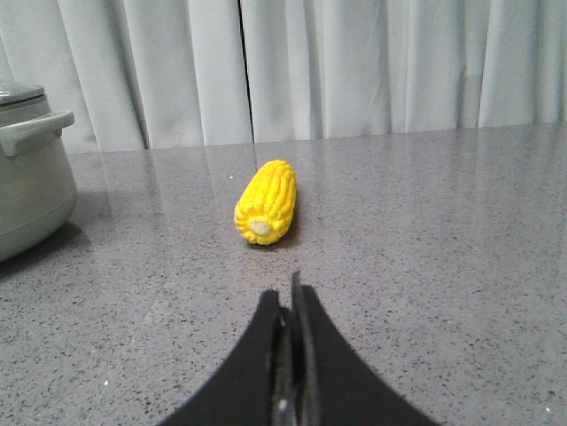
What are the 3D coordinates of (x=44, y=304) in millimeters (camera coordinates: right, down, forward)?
(-177, 76, 330)

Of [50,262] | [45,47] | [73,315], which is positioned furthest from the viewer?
[45,47]

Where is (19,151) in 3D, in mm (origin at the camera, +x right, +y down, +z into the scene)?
(-217, -43, 367)

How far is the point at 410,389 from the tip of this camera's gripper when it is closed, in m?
0.139

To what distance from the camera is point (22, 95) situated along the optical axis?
38.5 cm

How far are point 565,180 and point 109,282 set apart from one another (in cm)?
47.5

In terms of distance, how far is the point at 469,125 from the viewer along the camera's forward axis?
0.758m

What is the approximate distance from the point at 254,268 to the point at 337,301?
0.271 feet

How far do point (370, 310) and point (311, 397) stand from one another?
230 mm

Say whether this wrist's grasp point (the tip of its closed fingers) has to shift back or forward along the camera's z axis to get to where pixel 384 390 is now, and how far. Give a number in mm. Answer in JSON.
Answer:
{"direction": "back", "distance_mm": 47}

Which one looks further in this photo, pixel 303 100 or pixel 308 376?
pixel 303 100

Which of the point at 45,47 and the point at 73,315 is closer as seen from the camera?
the point at 73,315

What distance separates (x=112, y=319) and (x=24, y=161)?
0.171 metres

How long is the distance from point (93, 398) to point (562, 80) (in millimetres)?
802

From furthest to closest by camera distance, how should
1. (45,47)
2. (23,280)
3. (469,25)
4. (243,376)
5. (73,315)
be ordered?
1. (45,47)
2. (469,25)
3. (23,280)
4. (73,315)
5. (243,376)

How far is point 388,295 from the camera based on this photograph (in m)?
0.302

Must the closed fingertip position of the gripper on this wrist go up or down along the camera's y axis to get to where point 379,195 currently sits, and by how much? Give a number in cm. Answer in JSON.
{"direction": "up", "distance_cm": 4.0}

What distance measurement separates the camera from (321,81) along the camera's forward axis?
0.744 m

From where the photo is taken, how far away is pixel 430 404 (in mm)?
214

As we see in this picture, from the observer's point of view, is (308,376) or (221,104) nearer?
(308,376)

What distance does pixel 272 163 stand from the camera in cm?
49.1

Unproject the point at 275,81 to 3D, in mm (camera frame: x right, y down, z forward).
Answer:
(-8, -206, 744)

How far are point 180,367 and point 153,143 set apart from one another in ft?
1.984

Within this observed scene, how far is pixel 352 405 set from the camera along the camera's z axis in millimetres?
65

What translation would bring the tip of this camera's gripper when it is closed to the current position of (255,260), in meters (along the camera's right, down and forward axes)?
(-0.024, 0.017, 0.250)

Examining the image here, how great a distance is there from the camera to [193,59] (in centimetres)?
74.9

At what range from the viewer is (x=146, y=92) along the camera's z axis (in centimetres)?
76.0
